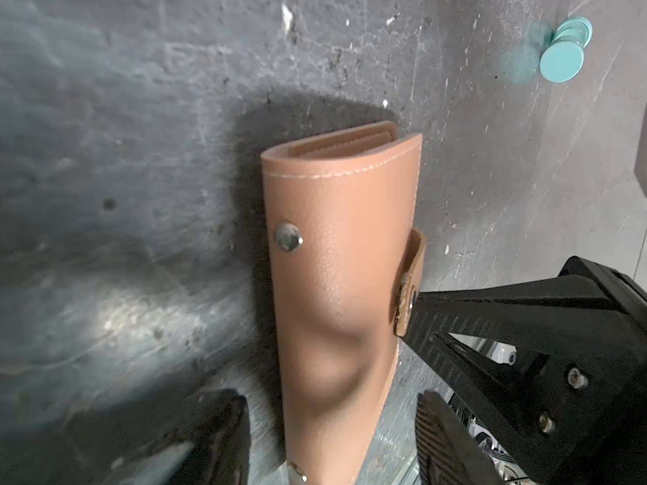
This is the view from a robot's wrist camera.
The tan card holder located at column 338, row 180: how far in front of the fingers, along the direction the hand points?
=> about 0.7 cm
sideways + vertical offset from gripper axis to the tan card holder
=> right: 0.1 cm, up: 6.4 cm
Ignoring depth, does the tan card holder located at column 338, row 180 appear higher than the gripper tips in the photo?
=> yes
